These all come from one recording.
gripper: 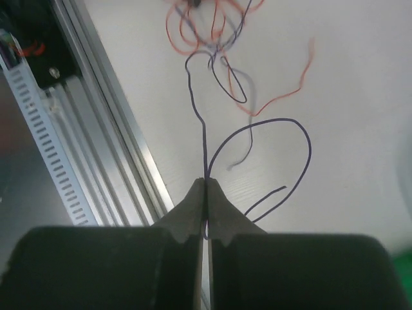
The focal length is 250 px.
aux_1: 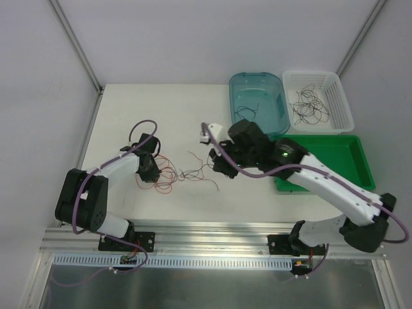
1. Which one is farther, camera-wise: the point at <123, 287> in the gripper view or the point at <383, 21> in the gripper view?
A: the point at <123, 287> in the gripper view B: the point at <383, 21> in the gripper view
B
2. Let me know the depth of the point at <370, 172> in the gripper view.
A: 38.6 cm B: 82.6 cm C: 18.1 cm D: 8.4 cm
A
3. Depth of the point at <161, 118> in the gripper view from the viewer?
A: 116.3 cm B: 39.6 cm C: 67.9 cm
B
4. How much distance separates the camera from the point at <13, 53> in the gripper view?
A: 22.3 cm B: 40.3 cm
B
